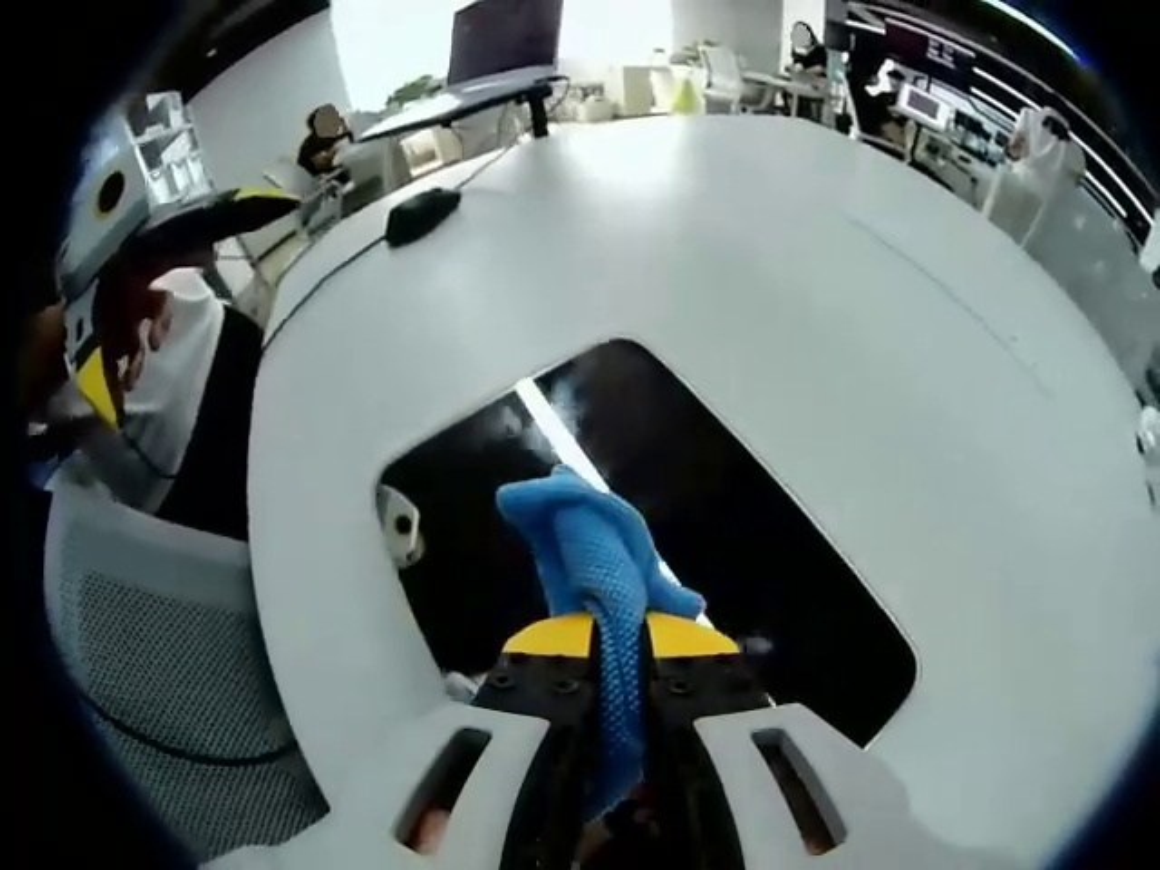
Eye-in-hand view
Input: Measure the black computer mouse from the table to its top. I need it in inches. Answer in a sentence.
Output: The black computer mouse rises 1.2 in from the table.
